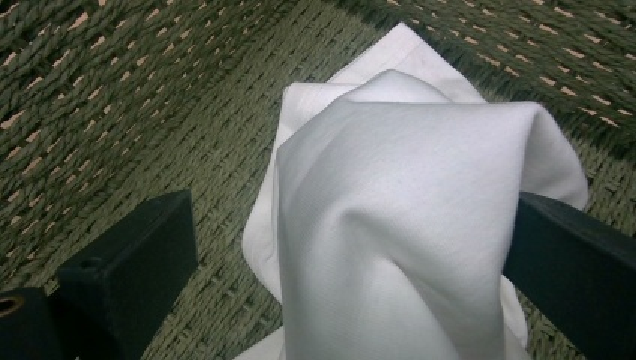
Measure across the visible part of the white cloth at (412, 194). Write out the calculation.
Actual span ≈ 13.1 cm
Opposite edges: (262, 189), (584, 201)
Span in the image = √((584 - 262)² + (201 - 189)²) = 322 px
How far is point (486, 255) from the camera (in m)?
0.078
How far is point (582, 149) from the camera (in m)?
0.169
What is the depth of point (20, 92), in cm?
11.5
